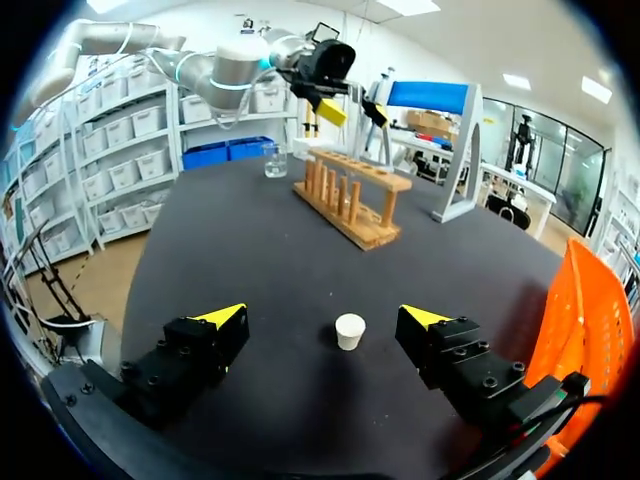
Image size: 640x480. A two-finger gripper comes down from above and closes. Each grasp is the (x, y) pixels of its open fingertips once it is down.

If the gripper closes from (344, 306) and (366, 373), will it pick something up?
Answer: Yes

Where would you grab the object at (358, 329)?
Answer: [[321, 338], [374, 337]]

